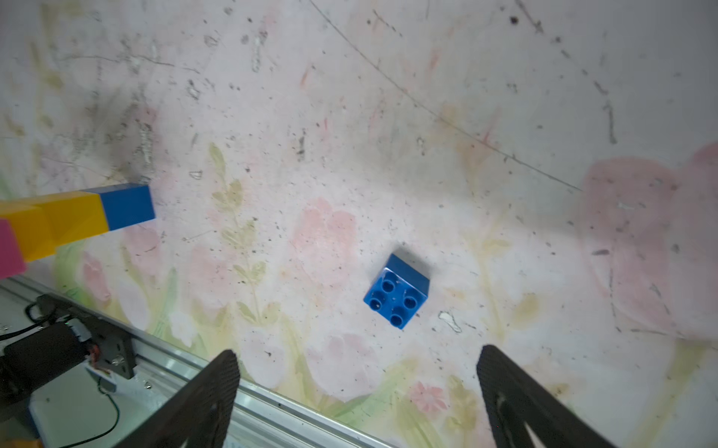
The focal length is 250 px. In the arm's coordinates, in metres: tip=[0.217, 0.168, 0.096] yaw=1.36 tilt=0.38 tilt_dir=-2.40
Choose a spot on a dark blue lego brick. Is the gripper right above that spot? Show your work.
Dark blue lego brick: pixel (397, 294)
Spot straight below the gripper: (391, 277)
Gap right in the image: about 0.004 m
Gap up in the image: about -0.011 m
Image right, in the arm's axes = (cos(yaw), sin(yaw)) = (cos(1.36), sin(1.36)) = (0.209, 0.978)
Image up, in the arm's axes = (-sin(yaw), cos(yaw)) = (-0.978, 0.209)
Move = gap right * image right + gap up * image up = 0.004 * (0.209, 0.978) + (-0.011) * (-0.978, 0.209) = (0.012, 0.002) m
Goal = tip + move = (0.217, 0.168) + (0.012, 0.002) = (0.229, 0.170) m
Distance to move = sqrt(0.012^2 + 0.002^2) = 0.012 m
Lined up (within 0.02 m)? 0.012 < 0.02, so yes
